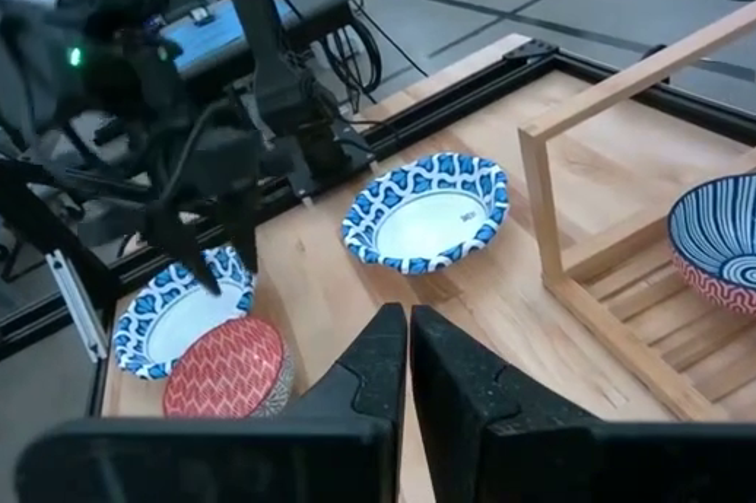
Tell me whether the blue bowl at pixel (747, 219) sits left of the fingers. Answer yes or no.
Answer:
No.
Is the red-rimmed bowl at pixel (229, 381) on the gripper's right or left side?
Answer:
Left.
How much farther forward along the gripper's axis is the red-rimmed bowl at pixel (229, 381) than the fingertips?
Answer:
25.1 centimetres.
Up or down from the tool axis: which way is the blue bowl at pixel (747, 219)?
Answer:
Down.
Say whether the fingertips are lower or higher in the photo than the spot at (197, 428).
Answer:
Higher.
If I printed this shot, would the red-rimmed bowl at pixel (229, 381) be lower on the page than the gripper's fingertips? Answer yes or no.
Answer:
Yes.
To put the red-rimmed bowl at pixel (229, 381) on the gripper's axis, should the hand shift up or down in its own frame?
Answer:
Down.
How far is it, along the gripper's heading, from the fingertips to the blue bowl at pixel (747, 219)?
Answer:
25.4 centimetres.
